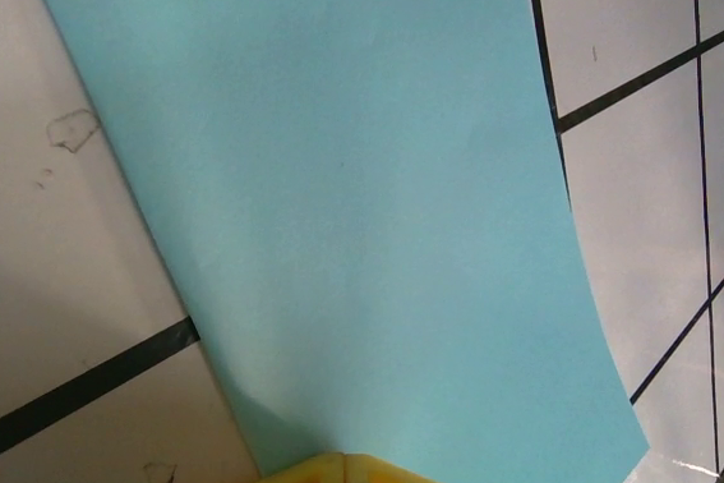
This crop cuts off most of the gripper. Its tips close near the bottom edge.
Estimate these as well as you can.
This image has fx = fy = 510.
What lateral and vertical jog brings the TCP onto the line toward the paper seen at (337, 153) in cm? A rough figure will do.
Right 0 centimetres, up 6 centimetres.

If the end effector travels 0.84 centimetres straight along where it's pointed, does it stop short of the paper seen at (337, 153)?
Yes.

